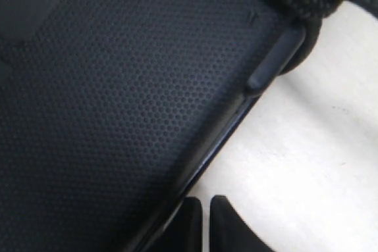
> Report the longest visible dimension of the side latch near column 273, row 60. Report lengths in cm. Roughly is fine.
3 centimetres
